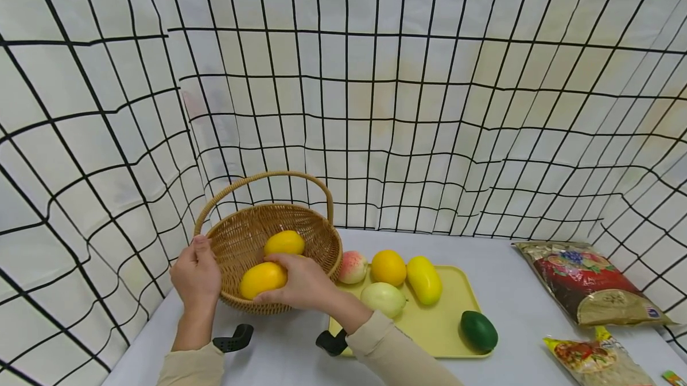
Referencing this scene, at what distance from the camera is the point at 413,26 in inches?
19.57

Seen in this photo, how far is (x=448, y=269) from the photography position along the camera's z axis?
611 mm

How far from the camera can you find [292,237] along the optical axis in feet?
2.049

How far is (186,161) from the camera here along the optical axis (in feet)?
1.865

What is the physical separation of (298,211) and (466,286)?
41.8 cm

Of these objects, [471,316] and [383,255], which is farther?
[383,255]

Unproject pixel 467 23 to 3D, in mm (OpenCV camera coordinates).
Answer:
(222, -334, 486)

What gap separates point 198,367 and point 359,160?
50.0cm

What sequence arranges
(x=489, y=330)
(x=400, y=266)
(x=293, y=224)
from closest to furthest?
(x=489, y=330) → (x=400, y=266) → (x=293, y=224)

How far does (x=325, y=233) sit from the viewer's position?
627 millimetres

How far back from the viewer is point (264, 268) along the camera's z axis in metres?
0.473

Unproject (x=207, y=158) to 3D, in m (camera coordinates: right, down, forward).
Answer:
(-0.308, -0.086, 0.658)

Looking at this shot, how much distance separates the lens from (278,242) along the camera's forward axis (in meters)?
0.614

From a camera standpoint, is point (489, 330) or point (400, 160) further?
point (400, 160)

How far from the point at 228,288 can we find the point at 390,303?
12.36 inches

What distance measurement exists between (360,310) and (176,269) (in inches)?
11.61

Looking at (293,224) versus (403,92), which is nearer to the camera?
(403,92)

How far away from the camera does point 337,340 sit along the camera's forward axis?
39.7 centimetres

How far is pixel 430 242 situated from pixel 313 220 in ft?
1.110

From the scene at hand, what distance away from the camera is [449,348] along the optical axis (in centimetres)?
49.3

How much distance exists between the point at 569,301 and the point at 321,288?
54.0 cm

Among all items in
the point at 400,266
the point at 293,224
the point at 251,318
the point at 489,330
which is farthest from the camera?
the point at 293,224

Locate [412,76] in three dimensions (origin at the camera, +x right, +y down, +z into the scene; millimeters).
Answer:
(136, -254, 542)
